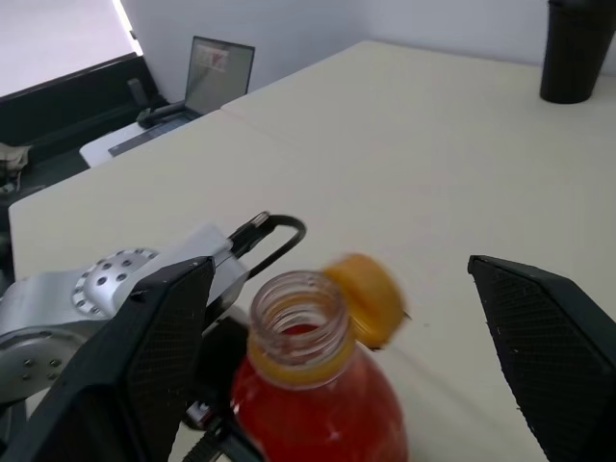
How far away does the spot at (283, 444) sit from the point where this was shot? 11.3cm
I need to know: is the orange cap near (364, 300) nearer the camera than the spot at (174, 288) is? no
If I drew a straight line from the spot at (34, 383) to the orange cap near (364, 300), how long would it be? 20.3cm
Estimate the distance that separates the spot at (174, 288) and the spot at (281, 355). 4.3cm
